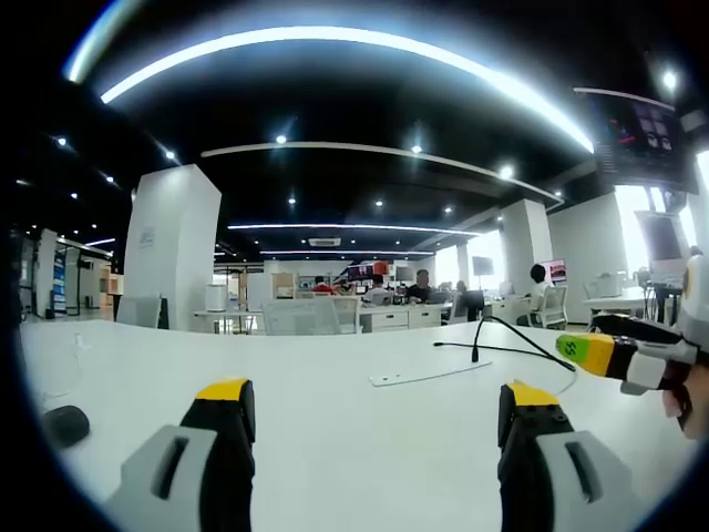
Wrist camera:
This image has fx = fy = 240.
**Question:** Based on this photo, what's the distance between the spot at pixel (326, 215) and the spot at pixel (384, 83)? (in meters) Just the number.
**Answer:** 3.59

**Question:** From the camera's point of view, is the spot at pixel (266, 251) or the spot at pixel (277, 186) farther away?
**Answer:** spot at pixel (266, 251)

**Question:** Is the camera closer to the spot at pixel (232, 278) than to the spot at pixel (384, 83)?
**Answer:** no

**Question:** Say the depth of the spot at pixel (474, 389). (in meters) Just the number.
**Answer:** 0.36

